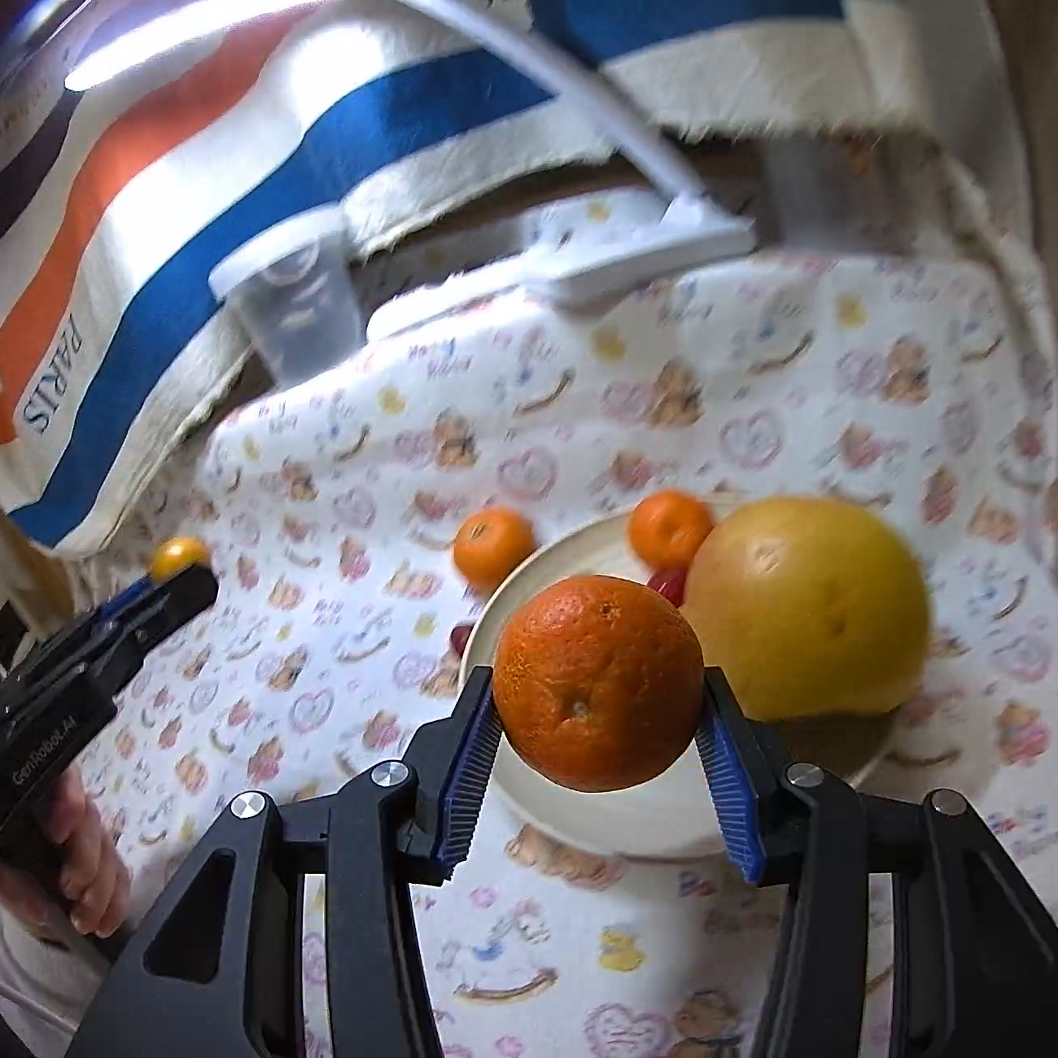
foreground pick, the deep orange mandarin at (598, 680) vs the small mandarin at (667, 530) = The deep orange mandarin
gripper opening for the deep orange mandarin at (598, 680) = 4.5 centimetres
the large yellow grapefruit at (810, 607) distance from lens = 13.1 centimetres
